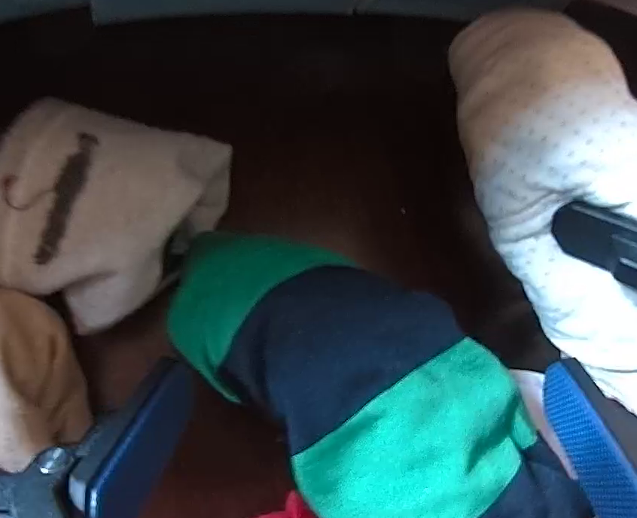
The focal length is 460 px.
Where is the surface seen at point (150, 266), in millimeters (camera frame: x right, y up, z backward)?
(-48, -3, -125)

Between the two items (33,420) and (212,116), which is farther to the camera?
(212,116)

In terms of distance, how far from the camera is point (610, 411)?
77 millimetres

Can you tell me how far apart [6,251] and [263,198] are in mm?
90

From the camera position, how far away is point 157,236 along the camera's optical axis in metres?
0.12

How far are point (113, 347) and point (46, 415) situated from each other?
0.114 feet

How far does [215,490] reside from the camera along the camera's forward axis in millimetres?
140

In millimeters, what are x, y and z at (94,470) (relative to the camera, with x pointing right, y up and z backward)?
(-41, -38, -69)

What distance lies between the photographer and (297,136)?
6.74 inches

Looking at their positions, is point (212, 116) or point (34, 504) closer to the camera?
point (34, 504)

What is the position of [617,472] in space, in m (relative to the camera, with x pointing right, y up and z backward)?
(0.054, -0.041, -0.065)

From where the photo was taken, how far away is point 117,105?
0.15 m

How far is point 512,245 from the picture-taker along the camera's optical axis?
131 millimetres

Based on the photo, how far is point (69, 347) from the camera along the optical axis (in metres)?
0.12

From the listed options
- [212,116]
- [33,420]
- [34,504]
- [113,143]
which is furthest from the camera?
[212,116]

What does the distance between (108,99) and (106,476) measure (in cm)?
13.7

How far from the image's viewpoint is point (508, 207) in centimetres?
12.7

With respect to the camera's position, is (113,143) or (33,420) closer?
(33,420)

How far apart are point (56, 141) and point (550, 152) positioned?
145 millimetres

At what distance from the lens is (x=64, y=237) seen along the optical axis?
0.12 metres

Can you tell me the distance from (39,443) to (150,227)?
69 millimetres

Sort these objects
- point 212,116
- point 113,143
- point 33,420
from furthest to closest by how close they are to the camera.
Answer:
point 212,116 > point 113,143 > point 33,420

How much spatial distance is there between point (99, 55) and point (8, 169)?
0.07 meters
